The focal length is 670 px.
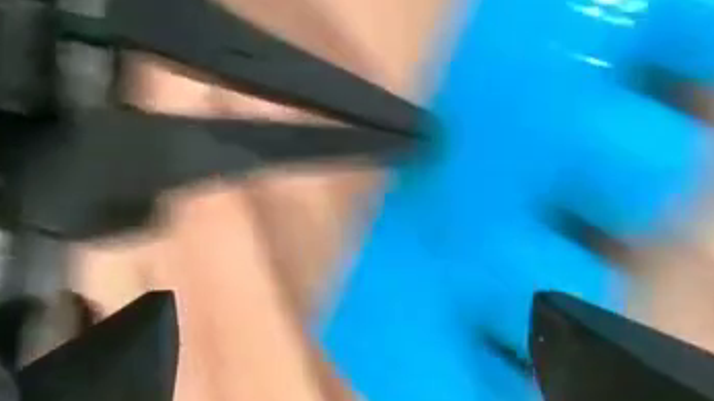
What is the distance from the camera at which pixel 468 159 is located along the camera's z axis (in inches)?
5.98

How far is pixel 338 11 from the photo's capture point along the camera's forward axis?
23.7 cm

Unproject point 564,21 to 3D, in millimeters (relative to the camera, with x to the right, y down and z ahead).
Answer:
(40, -35, 135)

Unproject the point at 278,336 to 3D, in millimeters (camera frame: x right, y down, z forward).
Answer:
(-30, 51, 250)

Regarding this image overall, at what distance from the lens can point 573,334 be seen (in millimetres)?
95

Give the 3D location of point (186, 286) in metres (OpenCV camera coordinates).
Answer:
(-0.080, 0.040, 0.307)

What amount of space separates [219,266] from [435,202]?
153mm

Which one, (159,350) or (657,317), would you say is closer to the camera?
(159,350)

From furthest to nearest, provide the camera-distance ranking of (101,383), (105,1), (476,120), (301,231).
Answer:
1. (301,231)
2. (476,120)
3. (105,1)
4. (101,383)

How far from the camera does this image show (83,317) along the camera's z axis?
168mm

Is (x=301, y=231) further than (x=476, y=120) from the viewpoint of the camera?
Yes

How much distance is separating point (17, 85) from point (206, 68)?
0.127 feet

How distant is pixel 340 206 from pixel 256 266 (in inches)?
2.18

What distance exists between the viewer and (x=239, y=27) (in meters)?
0.145

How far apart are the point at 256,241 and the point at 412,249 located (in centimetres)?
11.4

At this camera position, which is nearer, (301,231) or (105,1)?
(105,1)

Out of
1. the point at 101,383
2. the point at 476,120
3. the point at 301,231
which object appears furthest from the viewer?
the point at 301,231

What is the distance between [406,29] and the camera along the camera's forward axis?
210 mm

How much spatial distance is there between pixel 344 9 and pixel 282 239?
8.7 cm

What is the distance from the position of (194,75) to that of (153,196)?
0.029m

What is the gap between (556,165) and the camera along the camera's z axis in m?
0.138

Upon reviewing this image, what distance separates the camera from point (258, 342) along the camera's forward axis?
259 mm

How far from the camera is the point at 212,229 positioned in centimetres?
29.3
